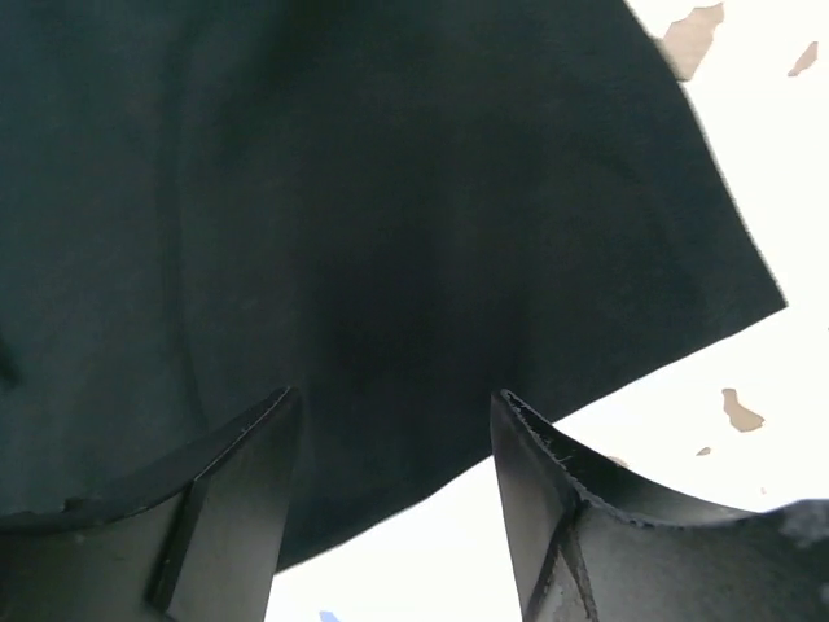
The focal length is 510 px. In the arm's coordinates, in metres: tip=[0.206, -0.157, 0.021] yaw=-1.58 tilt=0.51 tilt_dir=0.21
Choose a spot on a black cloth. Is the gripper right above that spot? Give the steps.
Black cloth: at (402, 210)
Where the gripper would land: (401, 377)
Offset right in the image ≈ 0.000 m
Offset up in the image ≈ 0.052 m
Image right, in the arm's axes = (cos(yaw), sin(yaw)) = (cos(-1.58), sin(-1.58)) = (-0.009, -1.000)
Image up, in the arm's axes = (-sin(yaw), cos(yaw)) = (1.000, -0.009)
Move = offset right · image right + offset up · image up = 0.000 · (-0.009, -1.000) + 0.052 · (1.000, -0.009) = (0.052, 0.000) m
New position = tip + move = (0.206, -0.157) + (0.052, 0.000) = (0.258, -0.157) m
Length of the move = √(0.052² + 0.000²) = 0.052 m
Lined up (within 0.02 m)? 0.052 ≥ 0.02, so no
